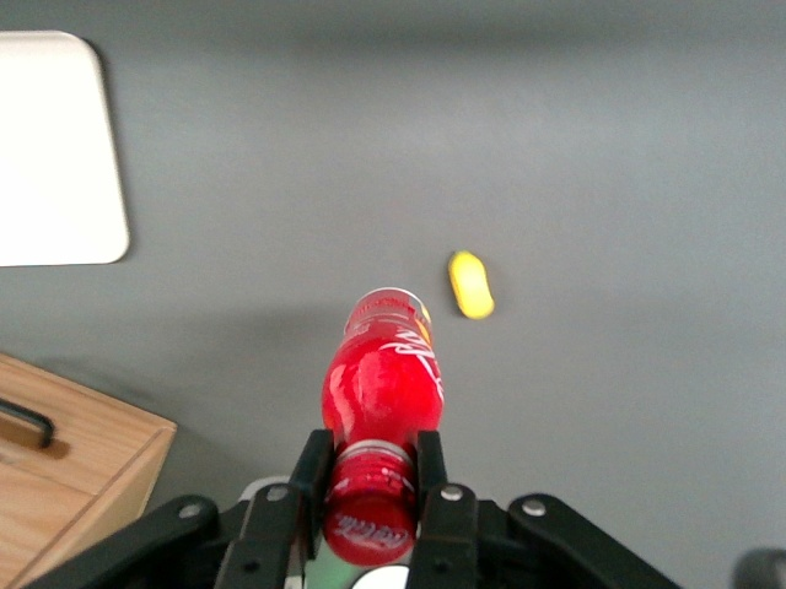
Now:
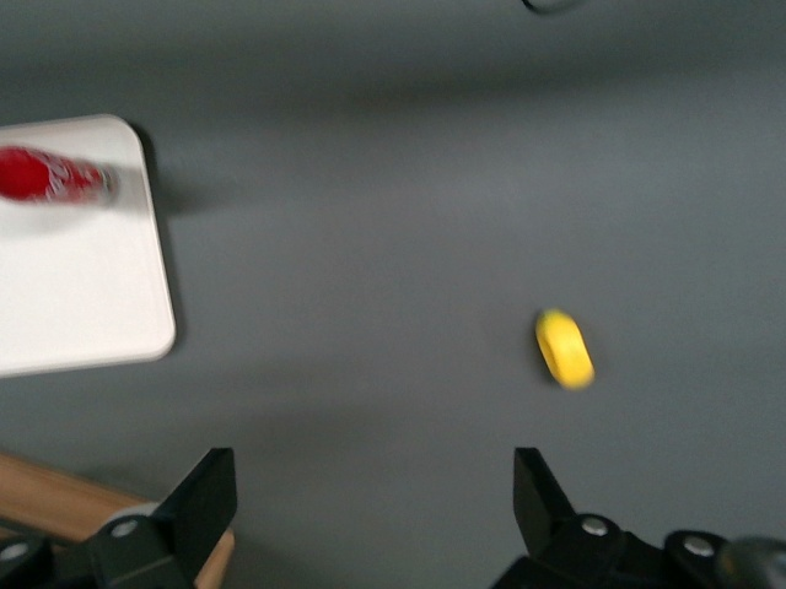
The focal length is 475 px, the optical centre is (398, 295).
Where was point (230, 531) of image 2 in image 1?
[172, 418]
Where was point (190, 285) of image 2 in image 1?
[142, 200]
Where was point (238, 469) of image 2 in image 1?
[181, 366]
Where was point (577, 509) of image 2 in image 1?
[472, 421]
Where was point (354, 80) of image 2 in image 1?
[300, 20]
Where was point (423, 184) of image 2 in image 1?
[358, 126]
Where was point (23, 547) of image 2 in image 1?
on the gripper
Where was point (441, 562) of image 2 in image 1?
hidden
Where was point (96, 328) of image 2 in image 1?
[52, 231]
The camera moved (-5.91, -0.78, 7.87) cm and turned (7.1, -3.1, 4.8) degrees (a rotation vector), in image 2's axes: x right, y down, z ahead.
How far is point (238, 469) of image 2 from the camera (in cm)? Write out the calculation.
Match in image 1: (181, 366)
Lens distortion: small
With the camera's turn undone = (181, 366) rotated by (-7.1, 3.1, -4.8) degrees = (215, 442)
Parallax in y = 442 - 469 = -27 px
Pixels from centre = 442 - 295 = 147 px
Depth = (focal length * move down - pixels from centre * move ahead) / parallax = (475 * (-0.78) - 147 * 7.87) / (-27) = (-370.5 - 1156.89) / (-27) = -1527.39 / (-27) = 56.6 cm
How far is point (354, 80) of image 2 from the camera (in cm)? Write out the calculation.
Match in image 1: (300, 20)
Lens distortion: small
With the camera's turn undone = (300, 20) rotated by (-7.1, 3.1, -4.8) degrees = (313, 103)
Parallax in x = 313 - 354 = -41 px
Pixels from centre = 313 - 398 = -85 px
Depth = (focal length * move right - pixels from centre * move ahead) / parallax = (475 * (-5.91) - (-85) * 7.87) / (-41) = (-2807.25 - (-668.95)) / (-41) = -2138.3 / (-41) = 52.2 cm
